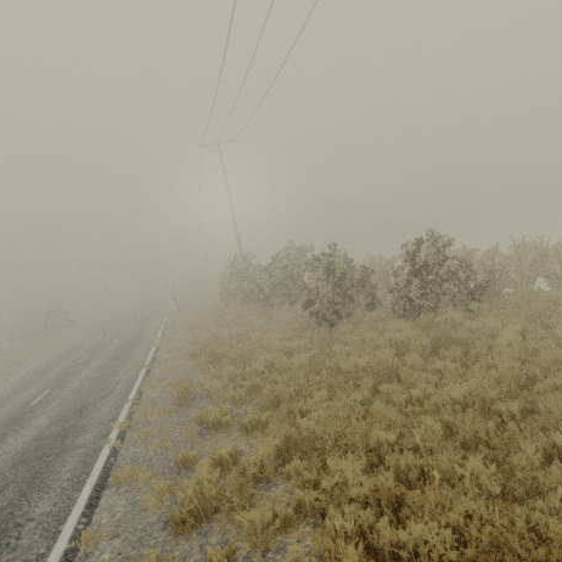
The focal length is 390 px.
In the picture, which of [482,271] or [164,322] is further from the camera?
[164,322]

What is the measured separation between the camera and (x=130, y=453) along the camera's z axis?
852 cm

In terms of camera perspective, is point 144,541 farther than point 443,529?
Yes

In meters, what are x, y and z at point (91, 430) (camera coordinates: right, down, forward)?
(-4.73, 3.66, 9.92)

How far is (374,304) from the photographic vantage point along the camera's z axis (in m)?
15.0

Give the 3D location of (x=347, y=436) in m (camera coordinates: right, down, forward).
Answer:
(1.05, 2.47, 6.65)

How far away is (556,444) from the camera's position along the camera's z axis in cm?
555

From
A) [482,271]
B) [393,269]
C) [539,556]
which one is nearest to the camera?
[539,556]

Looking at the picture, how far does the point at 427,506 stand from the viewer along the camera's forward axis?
467 cm

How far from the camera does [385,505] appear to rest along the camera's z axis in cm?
518

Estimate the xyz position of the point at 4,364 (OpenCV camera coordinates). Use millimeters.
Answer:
(-18475, 5457, 25896)

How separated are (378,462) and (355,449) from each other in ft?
1.34

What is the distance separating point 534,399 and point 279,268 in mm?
14580

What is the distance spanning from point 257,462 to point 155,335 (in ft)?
58.0

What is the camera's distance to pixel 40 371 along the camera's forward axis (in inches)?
774

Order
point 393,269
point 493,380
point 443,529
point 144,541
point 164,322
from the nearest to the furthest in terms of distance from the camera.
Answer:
point 443,529 → point 144,541 → point 493,380 → point 393,269 → point 164,322

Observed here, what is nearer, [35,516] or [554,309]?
[35,516]

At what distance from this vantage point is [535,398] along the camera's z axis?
652cm

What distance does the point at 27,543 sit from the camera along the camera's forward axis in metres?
6.00

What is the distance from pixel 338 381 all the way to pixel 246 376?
2840 mm

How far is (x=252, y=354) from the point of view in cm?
1300
